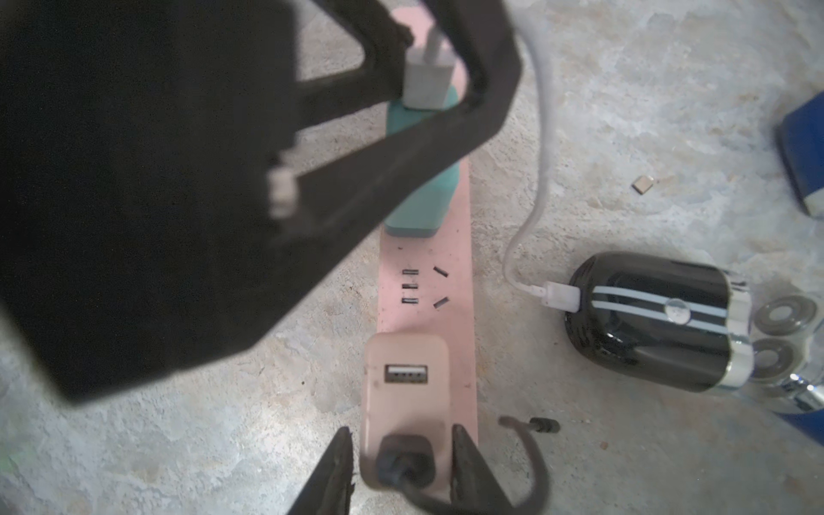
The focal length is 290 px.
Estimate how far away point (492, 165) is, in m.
0.18
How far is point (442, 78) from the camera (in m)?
0.08
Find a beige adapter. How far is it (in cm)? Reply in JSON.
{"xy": [404, 404], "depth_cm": 8.3}
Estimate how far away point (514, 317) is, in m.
0.16
